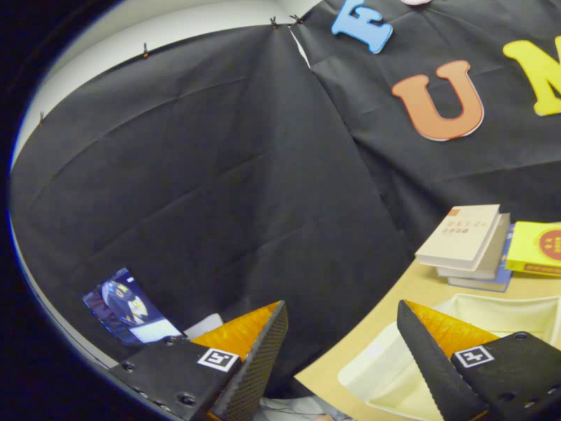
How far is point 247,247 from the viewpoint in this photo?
85.2 centimetres

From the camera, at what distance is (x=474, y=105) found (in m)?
0.474

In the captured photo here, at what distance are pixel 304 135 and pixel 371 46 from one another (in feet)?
1.807

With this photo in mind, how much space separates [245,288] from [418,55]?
1.238 meters

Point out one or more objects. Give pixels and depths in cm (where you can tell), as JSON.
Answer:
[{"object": "small lit screen", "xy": [127, 306]}, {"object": "cream storage box", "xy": [510, 312], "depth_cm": 17.7}, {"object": "yellow box", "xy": [555, 249]}]

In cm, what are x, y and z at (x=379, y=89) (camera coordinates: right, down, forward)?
(38.0, -59.7, 76.6)

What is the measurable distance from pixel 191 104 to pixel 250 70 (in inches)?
13.00

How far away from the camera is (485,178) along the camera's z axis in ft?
1.831

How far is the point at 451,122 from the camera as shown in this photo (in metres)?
0.581

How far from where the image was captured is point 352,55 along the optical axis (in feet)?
2.499

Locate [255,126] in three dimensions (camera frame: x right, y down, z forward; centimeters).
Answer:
(-12.0, -38.6, 86.9)

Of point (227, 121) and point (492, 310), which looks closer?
point (492, 310)

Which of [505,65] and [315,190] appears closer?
[505,65]

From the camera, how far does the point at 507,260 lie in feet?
1.002

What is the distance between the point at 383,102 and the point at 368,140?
0.212 meters

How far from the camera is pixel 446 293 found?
1.416 feet

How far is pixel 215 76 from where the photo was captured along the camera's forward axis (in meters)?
0.812

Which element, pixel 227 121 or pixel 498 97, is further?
pixel 227 121
